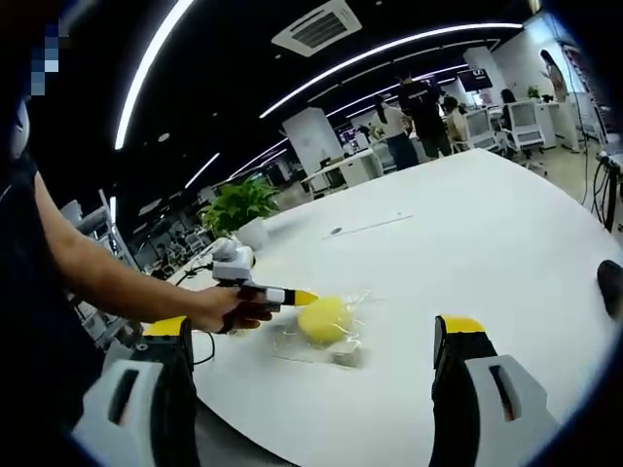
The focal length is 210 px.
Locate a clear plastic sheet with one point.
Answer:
[343,348]

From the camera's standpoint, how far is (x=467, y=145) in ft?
5.526

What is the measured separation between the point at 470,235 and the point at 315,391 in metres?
0.374

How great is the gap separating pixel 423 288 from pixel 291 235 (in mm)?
634

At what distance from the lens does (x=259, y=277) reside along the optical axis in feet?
2.011

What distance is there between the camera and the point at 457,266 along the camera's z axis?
27.4cm

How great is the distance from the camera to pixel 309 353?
0.883ft

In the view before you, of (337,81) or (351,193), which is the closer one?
(351,193)

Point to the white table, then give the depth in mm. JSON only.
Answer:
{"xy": [487, 253], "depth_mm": 250}

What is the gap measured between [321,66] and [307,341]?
4.066 meters

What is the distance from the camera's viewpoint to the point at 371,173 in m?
3.043

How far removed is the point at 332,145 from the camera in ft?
16.696

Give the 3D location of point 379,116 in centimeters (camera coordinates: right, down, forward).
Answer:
(84.9, -148.1, 226.3)

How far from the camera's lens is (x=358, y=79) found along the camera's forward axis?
3.872m

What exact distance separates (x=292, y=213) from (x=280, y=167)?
460.3 centimetres

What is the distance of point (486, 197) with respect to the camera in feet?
1.238

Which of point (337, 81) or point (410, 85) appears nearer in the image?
point (410, 85)

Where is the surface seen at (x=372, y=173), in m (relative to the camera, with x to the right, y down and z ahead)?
(0.932, -0.904, 3.076)

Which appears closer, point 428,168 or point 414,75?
point 428,168
